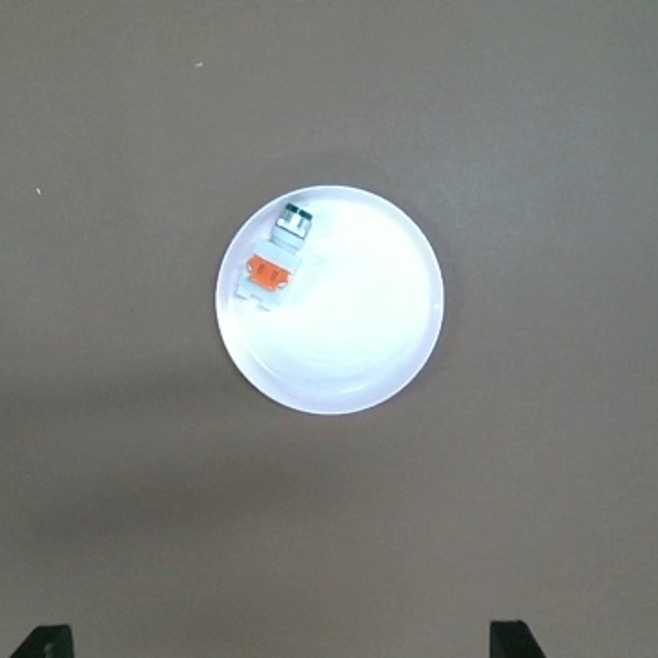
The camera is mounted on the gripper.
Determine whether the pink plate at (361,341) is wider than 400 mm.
no
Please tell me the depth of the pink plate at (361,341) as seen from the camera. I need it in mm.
590
